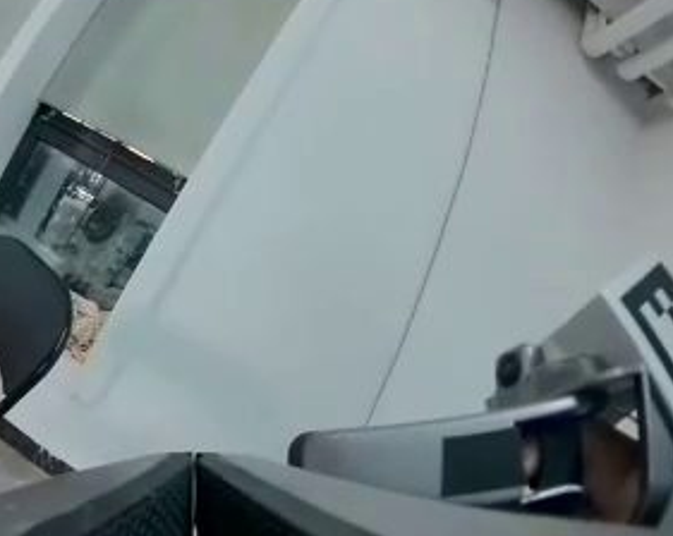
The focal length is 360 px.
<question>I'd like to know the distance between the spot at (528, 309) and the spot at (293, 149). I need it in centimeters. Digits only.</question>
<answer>95.0</answer>
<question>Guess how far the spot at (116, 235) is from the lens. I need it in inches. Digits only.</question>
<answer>48.4</answer>
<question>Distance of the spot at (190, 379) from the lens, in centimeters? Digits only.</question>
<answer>100.3</answer>
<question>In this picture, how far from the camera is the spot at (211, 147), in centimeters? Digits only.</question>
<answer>101.0</answer>
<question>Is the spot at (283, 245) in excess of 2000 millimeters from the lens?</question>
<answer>No.</answer>
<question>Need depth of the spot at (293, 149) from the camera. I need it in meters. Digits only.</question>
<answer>1.081</answer>
